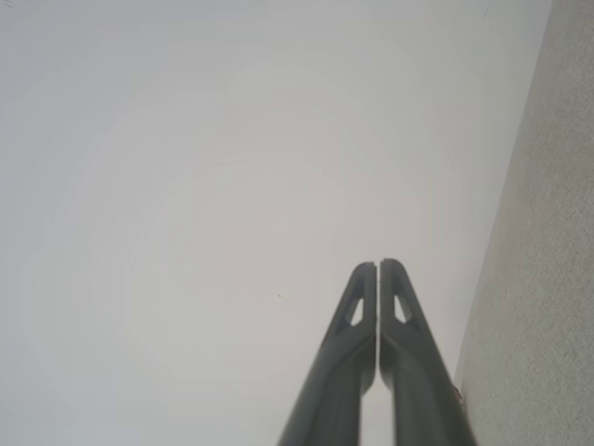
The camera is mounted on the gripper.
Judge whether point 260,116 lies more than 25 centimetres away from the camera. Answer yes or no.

Yes.

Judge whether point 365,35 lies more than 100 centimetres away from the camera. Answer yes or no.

No.

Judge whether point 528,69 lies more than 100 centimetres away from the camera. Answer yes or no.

No.

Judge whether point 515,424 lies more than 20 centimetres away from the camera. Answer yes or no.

Yes.

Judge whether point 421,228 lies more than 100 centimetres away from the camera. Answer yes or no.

No.

